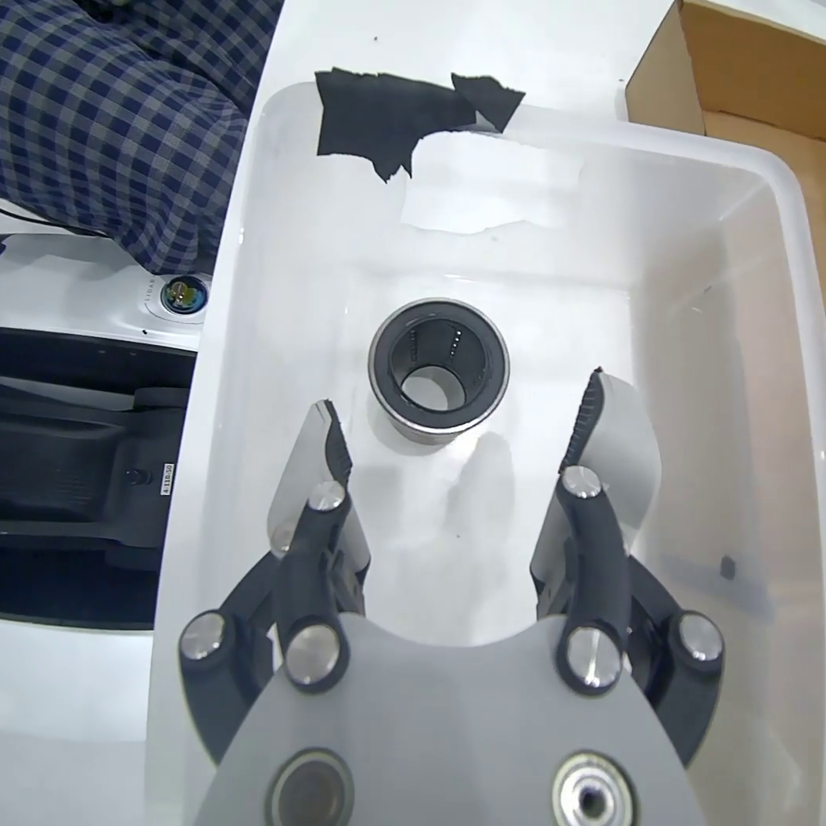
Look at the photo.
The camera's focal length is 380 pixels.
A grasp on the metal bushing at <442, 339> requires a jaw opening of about 5.0 cm.
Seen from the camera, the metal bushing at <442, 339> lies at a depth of 15.7 cm.
